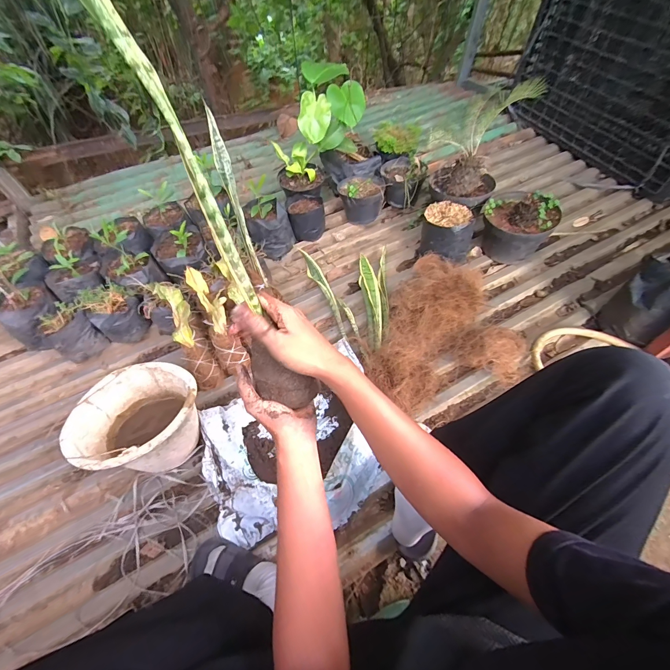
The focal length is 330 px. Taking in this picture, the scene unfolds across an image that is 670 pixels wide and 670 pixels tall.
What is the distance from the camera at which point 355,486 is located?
2.211 ft

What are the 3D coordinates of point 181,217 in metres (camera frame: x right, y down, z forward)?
(-0.500, -0.384, 1.081)

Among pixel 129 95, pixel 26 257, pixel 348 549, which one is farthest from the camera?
pixel 129 95

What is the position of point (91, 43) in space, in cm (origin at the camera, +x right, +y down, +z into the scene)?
(-144.3, -172.6, 197.0)

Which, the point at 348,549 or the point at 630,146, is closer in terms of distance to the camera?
the point at 348,549

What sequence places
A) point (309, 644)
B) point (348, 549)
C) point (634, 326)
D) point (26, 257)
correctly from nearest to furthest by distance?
point (309, 644)
point (348, 549)
point (634, 326)
point (26, 257)

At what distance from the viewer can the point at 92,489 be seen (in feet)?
2.465

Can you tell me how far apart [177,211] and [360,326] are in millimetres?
718

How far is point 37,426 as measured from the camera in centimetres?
85.0

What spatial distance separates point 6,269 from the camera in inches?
37.80

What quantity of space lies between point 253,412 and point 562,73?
1776 mm

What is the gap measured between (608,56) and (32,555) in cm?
216.5

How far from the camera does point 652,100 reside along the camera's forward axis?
1.045 metres

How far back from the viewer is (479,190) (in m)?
1.100

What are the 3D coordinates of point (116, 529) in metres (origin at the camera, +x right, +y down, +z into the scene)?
(-0.455, 0.404, 0.684)

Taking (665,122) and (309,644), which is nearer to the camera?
(309,644)

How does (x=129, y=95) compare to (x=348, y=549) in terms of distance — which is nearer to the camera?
(x=348, y=549)

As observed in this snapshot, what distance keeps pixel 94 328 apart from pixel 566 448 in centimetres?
108.7

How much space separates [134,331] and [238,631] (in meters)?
0.800

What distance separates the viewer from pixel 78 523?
28.25 inches

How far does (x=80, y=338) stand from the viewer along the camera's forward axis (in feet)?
2.924

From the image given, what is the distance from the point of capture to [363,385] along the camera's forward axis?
1.262ft

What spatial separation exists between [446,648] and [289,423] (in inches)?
11.25
